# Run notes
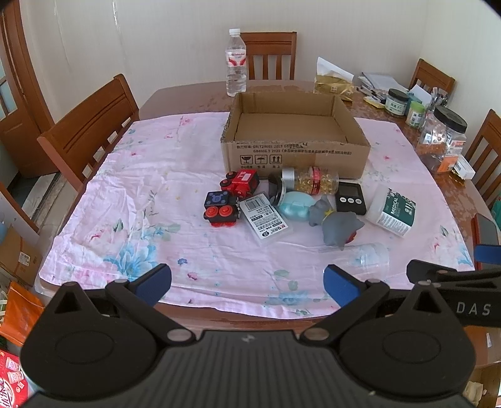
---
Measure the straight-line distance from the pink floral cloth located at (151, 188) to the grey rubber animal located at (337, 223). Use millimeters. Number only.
318
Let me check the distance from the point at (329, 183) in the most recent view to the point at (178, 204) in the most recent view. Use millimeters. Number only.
247
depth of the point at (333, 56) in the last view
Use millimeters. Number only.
1179
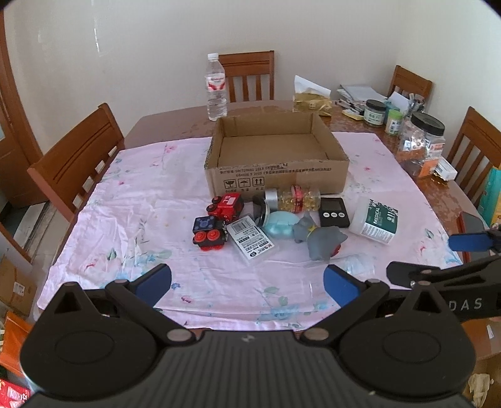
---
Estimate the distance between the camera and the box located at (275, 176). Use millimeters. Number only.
387
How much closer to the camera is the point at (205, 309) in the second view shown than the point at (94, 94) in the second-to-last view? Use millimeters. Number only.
241
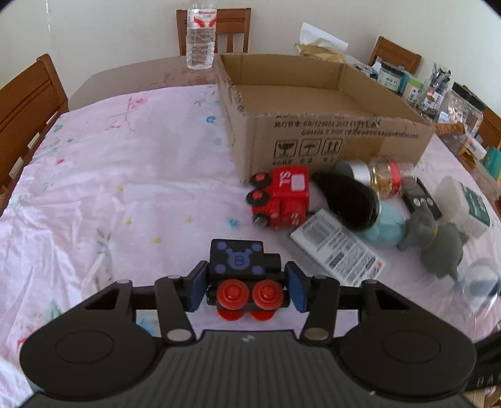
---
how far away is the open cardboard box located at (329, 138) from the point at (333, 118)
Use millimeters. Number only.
22
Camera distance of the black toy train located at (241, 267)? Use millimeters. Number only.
134
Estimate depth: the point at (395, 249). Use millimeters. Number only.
188
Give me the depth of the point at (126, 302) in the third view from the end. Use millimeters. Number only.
74
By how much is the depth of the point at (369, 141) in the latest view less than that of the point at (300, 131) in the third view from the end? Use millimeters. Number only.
284
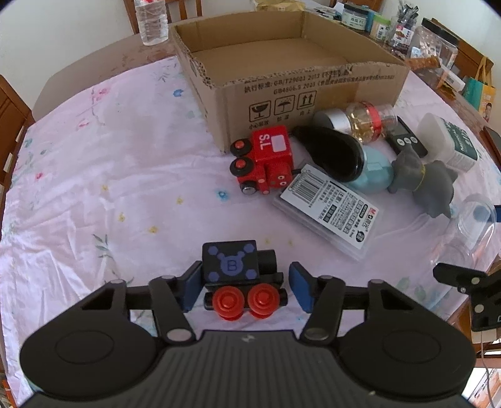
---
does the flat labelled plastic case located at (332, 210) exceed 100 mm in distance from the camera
Yes.
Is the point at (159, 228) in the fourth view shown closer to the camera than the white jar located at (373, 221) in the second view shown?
Yes.
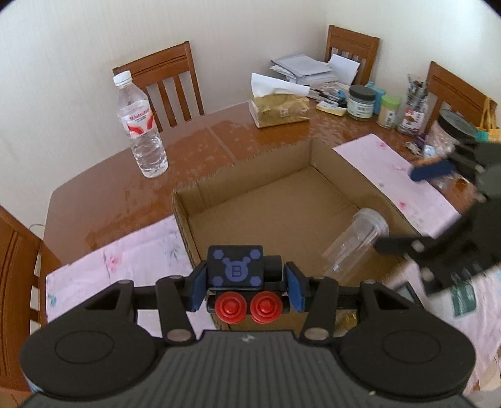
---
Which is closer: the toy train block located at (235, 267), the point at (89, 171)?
toy train block located at (235, 267)
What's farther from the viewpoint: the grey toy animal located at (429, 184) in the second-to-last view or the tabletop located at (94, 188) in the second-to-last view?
tabletop
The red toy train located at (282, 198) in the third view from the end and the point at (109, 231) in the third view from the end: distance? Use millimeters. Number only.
148
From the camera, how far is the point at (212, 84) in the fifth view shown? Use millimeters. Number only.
1128
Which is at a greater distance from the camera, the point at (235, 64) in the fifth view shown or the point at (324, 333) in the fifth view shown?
point at (235, 64) in the fifth view shown
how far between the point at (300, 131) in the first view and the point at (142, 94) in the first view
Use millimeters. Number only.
1376
